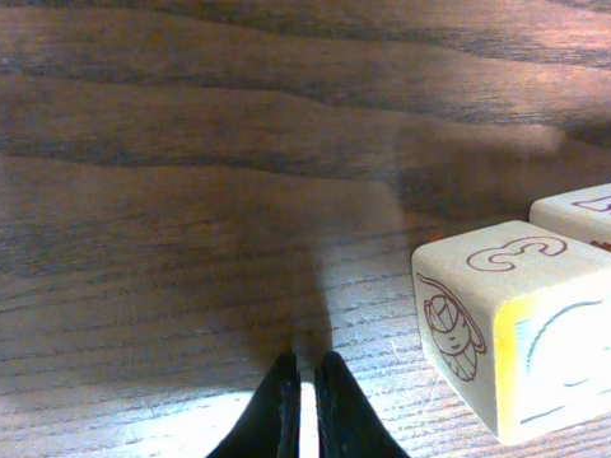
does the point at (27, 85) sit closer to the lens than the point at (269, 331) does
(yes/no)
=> Yes
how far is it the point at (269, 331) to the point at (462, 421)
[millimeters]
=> ~62 millimeters
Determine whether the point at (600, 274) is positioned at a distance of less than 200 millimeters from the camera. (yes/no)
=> Yes
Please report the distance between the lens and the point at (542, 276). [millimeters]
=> ~72 millimeters
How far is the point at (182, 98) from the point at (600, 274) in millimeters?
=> ~80 millimeters
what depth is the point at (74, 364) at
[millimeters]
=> ~85 millimeters
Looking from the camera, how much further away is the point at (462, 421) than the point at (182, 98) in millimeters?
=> ~36 millimeters
